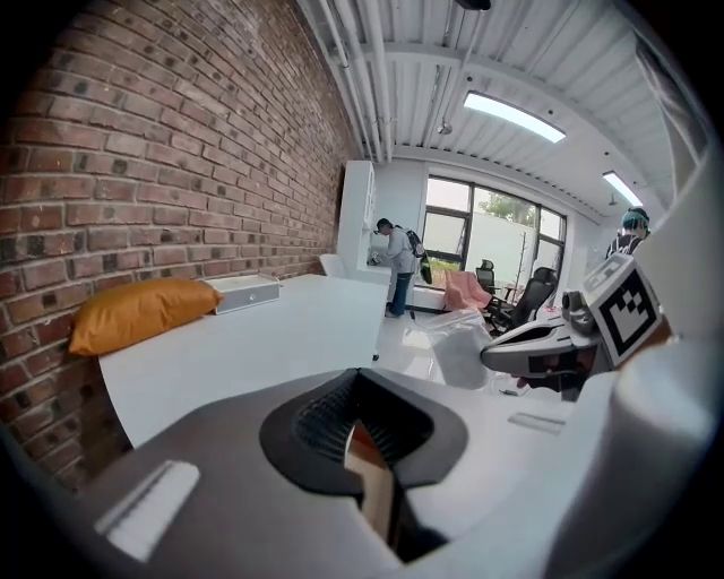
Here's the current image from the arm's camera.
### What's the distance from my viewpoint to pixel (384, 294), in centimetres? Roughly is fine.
It's roughly 94 cm from the lens.

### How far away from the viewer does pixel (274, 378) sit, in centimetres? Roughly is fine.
It's 26 cm away.

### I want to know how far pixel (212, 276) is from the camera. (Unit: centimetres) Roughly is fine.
That's 52 cm.

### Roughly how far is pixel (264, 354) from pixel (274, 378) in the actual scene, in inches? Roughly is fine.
About 3 in.

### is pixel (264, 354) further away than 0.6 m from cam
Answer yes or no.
No

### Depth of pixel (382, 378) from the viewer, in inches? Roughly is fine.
Looks like 4 in.

